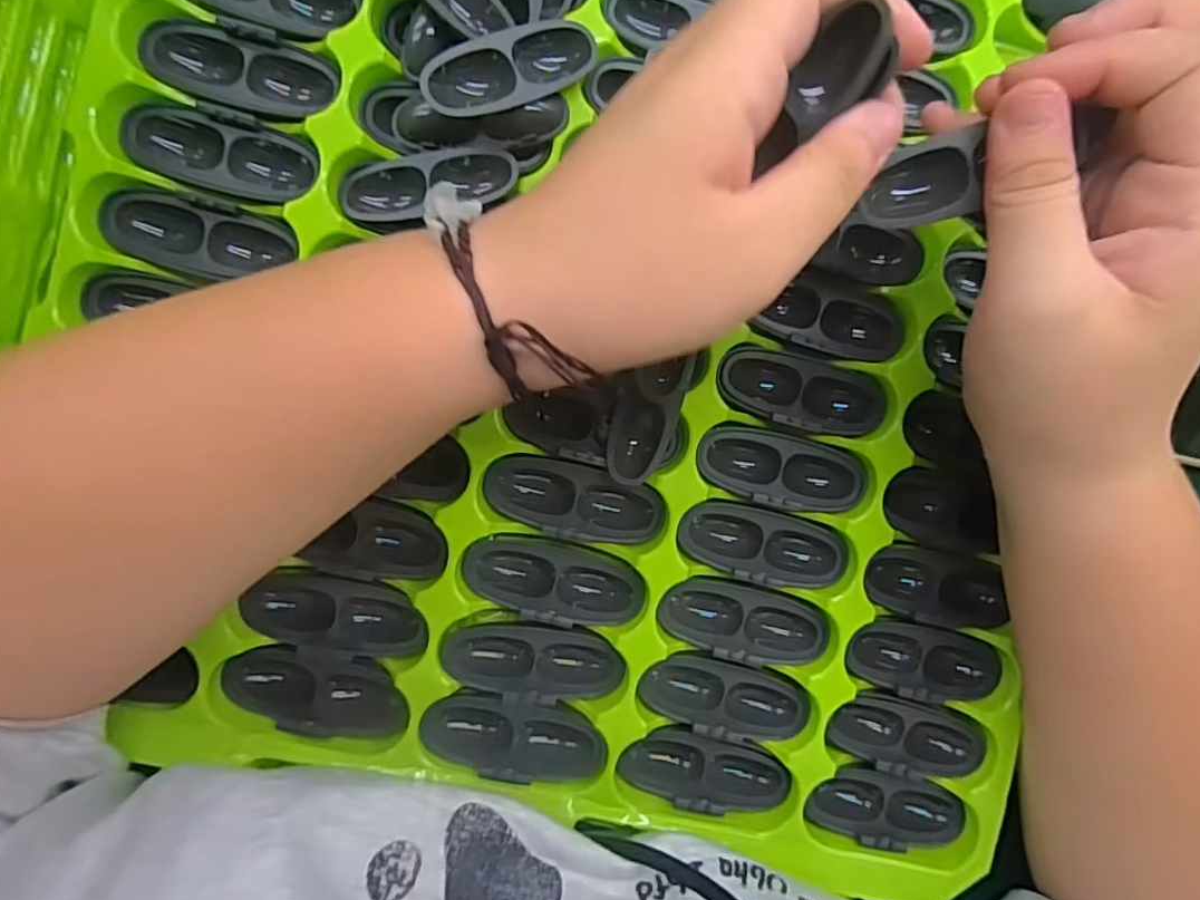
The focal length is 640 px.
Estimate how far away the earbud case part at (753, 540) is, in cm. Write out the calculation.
Opposite edges: (679, 524), (846, 569)
Actual size ≈ 6.8 cm
Size in pixels = sqrt((846 - 679)^2 + (569 - 524)^2) = 173 px
Distance = focal length * actual size / size in pixels = 640 * 6.8 / 173 = 25.2 cm
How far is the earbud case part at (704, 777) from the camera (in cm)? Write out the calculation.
Opposite edges: (621, 754), (789, 795)
Actual size ≈ 6.8 cm
Size in pixels = sqrt((789 - 621)^2 + (795 - 754)^2) = 173 px
Distance = focal length * actual size / size in pixels = 640 * 6.8 / 173 = 25.2 cm
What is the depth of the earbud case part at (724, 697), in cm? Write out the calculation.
Opposite edges: (641, 677), (808, 719)
Actual size ≈ 6.8 cm
Size in pixels = sqrt((808 - 641)^2 + (719 - 677)^2) = 172 px
Distance = focal length * actual size / size in pixels = 640 * 6.8 / 172 = 25.3 cm
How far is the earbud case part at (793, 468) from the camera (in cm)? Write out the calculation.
Opposite edges: (697, 450), (865, 493)
Actual size ≈ 6.9 cm
Size in pixels = sqrt((865 - 697)^2 + (493 - 450)^2) = 173 px
Distance = focal length * actual size / size in pixels = 640 * 6.9 / 173 = 25.5 cm
